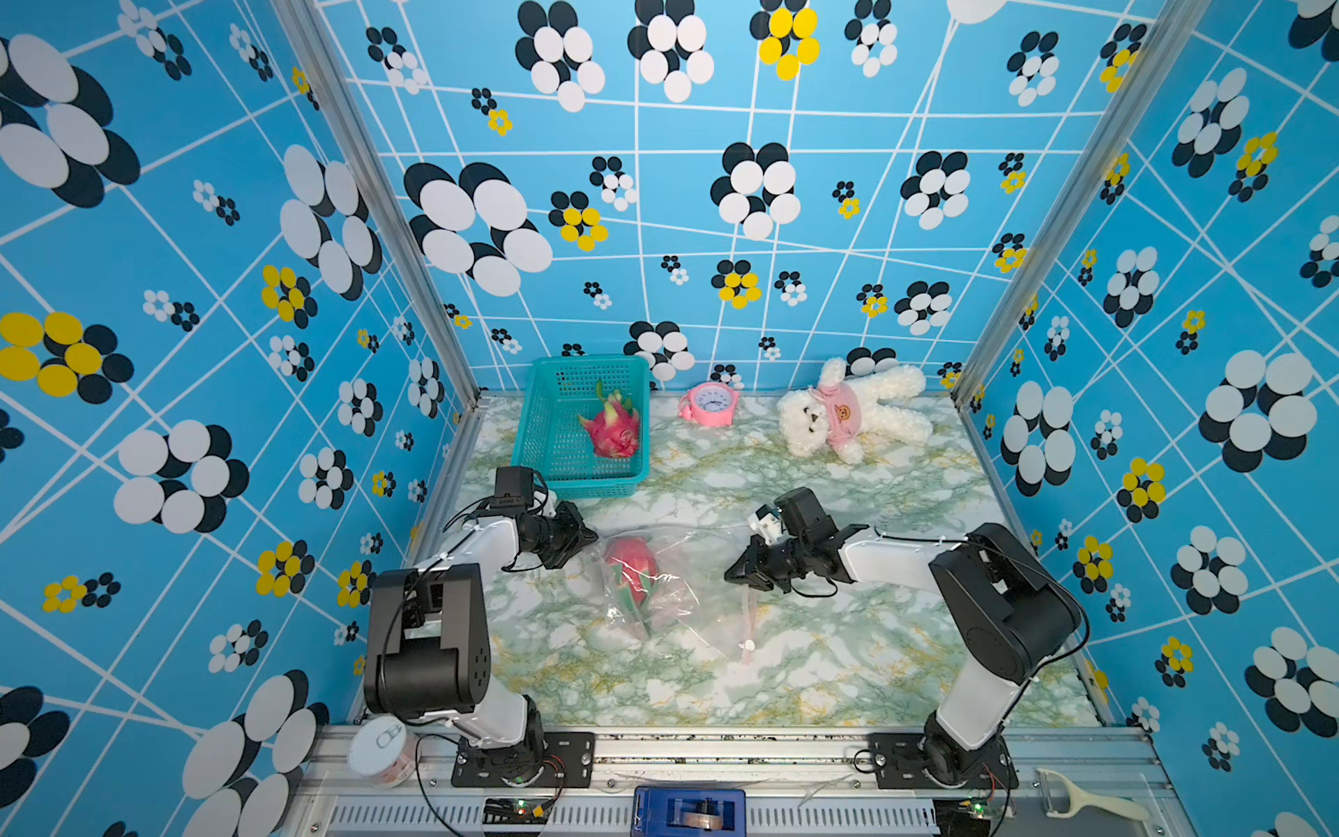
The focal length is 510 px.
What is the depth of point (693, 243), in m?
0.98
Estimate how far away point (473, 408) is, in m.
1.24
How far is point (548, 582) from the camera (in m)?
0.93
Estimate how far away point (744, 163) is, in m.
0.87
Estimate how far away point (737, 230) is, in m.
0.97
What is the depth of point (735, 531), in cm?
98.8
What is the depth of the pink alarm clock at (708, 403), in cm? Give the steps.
Edges: (678, 403), (738, 403)
Actual size ≈ 13.8 cm
Apparent size = 738 - 678 = 60 px
Distance from the camera = focal length * actual size / apparent size = 510 * 13.8 / 60 = 117.3 cm
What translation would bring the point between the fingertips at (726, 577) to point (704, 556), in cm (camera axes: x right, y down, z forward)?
-3.7, -2.3, 5.9
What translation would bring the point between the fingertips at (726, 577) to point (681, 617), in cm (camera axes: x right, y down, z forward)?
-7.8, 5.1, -5.4
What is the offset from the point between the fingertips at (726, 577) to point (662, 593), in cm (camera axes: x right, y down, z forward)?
-11.3, 2.9, 0.4
